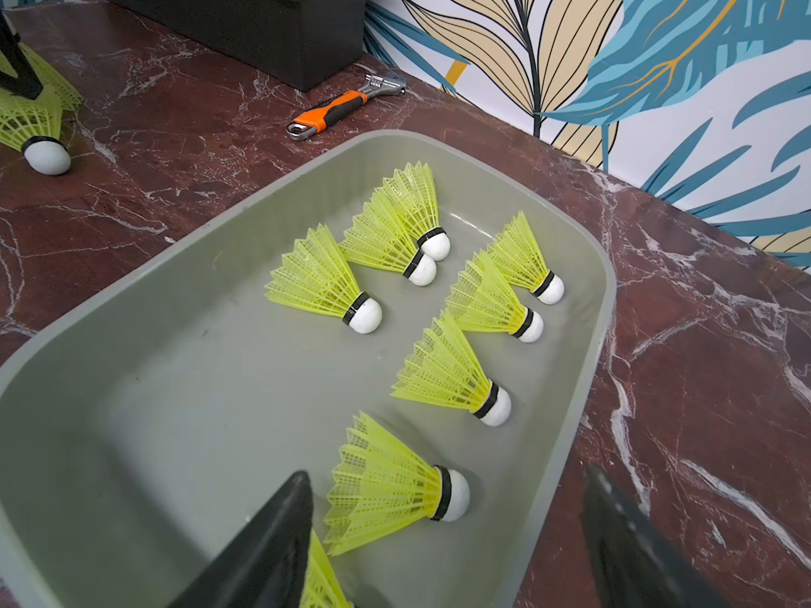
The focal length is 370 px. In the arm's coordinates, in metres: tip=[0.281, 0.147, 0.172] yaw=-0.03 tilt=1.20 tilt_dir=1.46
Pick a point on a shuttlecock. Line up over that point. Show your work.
Shuttlecock: at (313, 284)
Where the gripper would land: (387, 567)
Error right in the image ~ -0.073 m
Error up in the image ~ 0.145 m
Image right, in the arm's axes = (cos(yaw), sin(yaw)) = (cos(-0.03), sin(-0.03)) = (1.000, -0.030)
Image up, in the arm's axes = (-sin(yaw), cos(yaw)) = (0.030, 1.000)
Move = error right * image right + error up * image up = -0.073 * (1.000, -0.030) + 0.145 * (0.030, 1.000) = (-0.069, 0.147) m
Goal = tip + move = (0.281, 0.147) + (-0.069, 0.147) = (0.212, 0.294) m
Distance to move = sqrt((-0.069)**2 + 0.147**2) = 0.162 m
Already lined up (within 0.02 m)? 0.162 >= 0.02, so no
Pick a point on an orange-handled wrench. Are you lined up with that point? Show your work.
Orange-handled wrench: at (327, 113)
Where the gripper would land: (387, 567)
Error right in the image ~ -0.117 m
Error up in the image ~ 0.396 m
Image right, in the arm's axes = (cos(yaw), sin(yaw)) = (cos(-0.03), sin(-0.03)) = (1.000, -0.030)
Image up, in the arm's axes = (-sin(yaw), cos(yaw)) = (0.030, 1.000)
Move = error right * image right + error up * image up = -0.117 * (1.000, -0.030) + 0.396 * (0.030, 1.000) = (-0.105, 0.400) m
Goal = tip + move = (0.281, 0.147) + (-0.105, 0.400) = (0.176, 0.547) m
Distance to move = sqrt((-0.105)**2 + 0.400**2) = 0.414 m
Lined up (within 0.02 m)? 0.414 >= 0.02, so no
